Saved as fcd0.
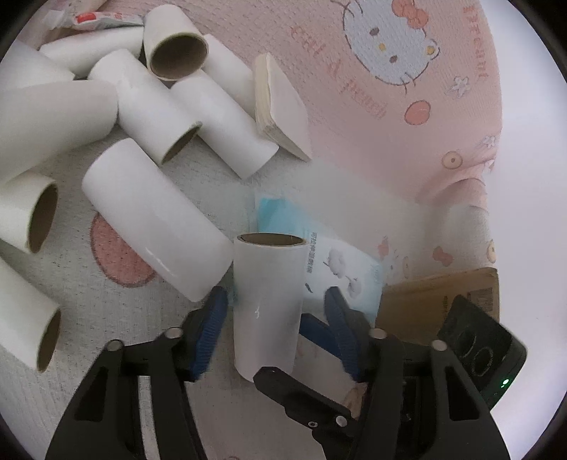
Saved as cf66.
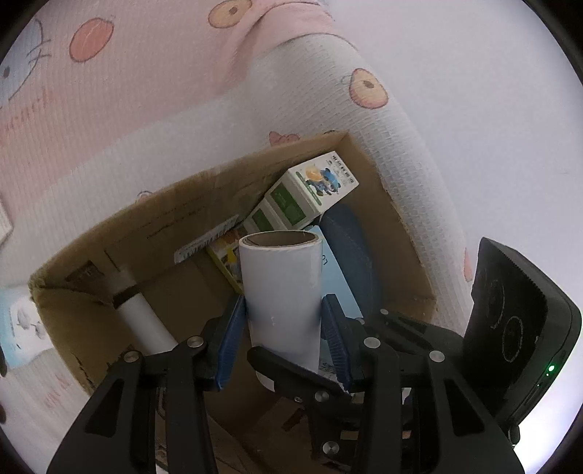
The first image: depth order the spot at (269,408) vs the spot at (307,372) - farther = the spot at (307,372)
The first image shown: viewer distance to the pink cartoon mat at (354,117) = 0.294 meters
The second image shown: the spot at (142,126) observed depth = 0.263 meters
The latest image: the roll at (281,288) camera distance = 0.100 meters
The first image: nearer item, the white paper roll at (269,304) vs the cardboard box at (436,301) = the white paper roll
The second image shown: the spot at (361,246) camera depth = 0.263 meters
